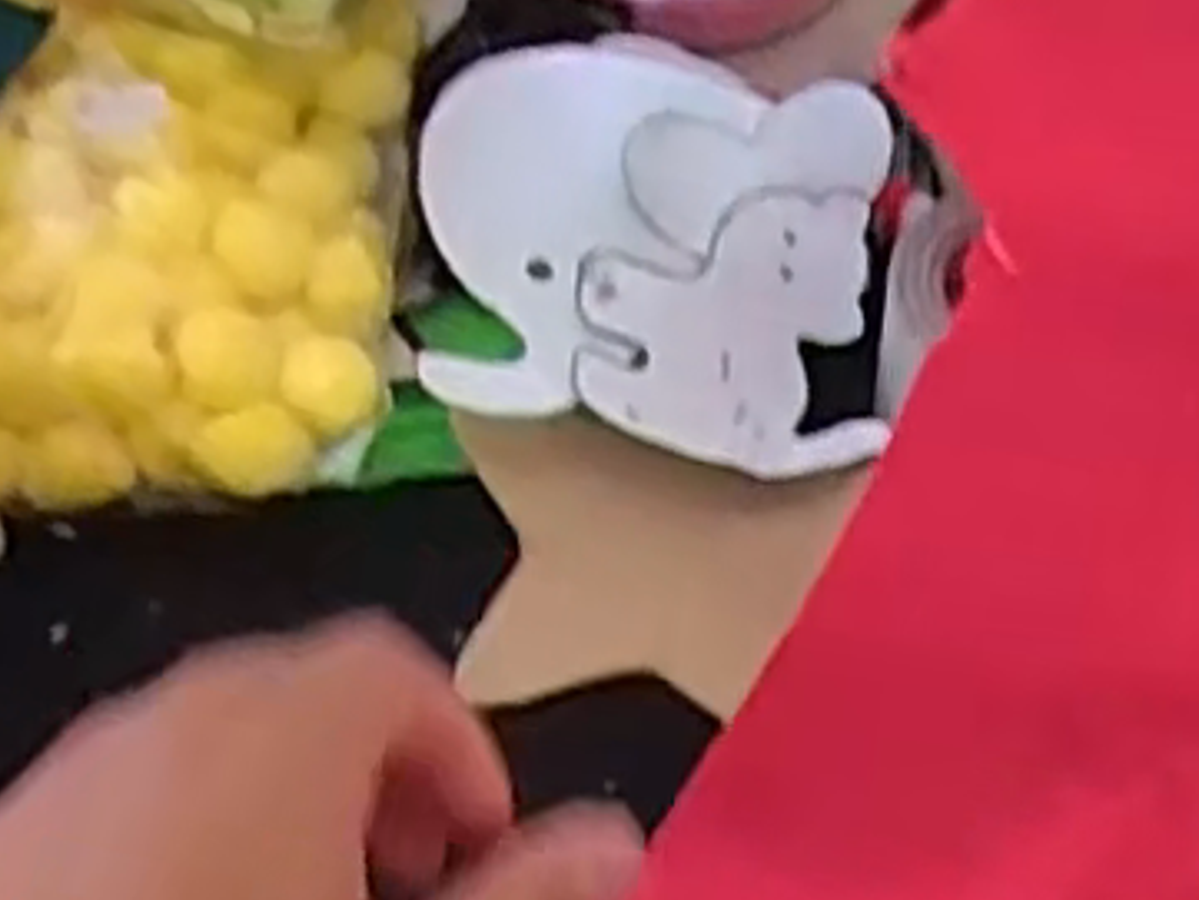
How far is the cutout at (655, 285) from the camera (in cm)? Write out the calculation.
Endpoints: (417, 175), (889, 175)
True span ≈ 11.1 cm
Span in pixels = 889 − 417 = 472 px
Focal length ≈ 1870 px
Depth = focal length × true span / span in pixels = 1870 × 11.1 / 472 = 44.0 cm
